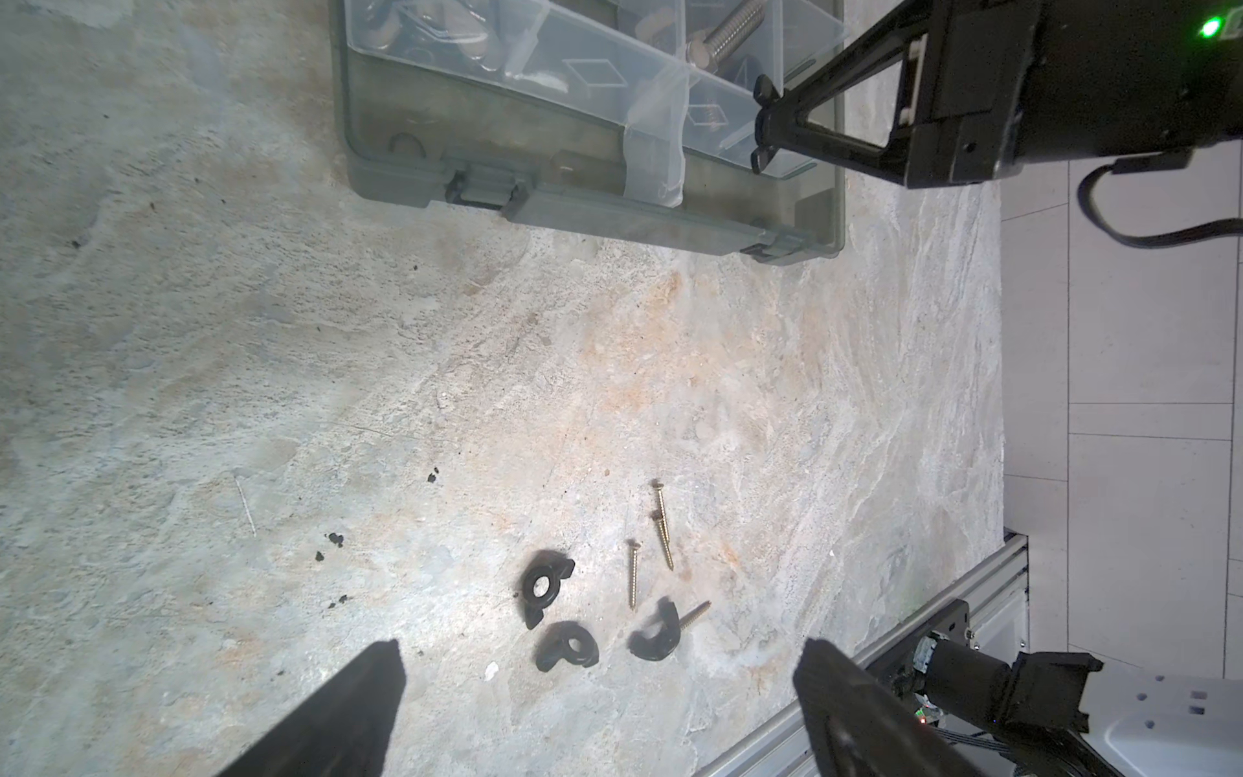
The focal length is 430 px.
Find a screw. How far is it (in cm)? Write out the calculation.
Position in the image: (662, 527)
Endpoints: (656, 482), (667, 565)
Size in the image = √((667 − 656)² + (565 − 482)²) = 84 px
True size ≈ 5.4 cm
Distance from the camera = focal length × true size ÷ size in the image = 430 × 5.4 ÷ 84 = 27.6 cm
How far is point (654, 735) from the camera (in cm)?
28.8
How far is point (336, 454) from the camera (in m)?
0.192
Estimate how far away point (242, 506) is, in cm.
17.6
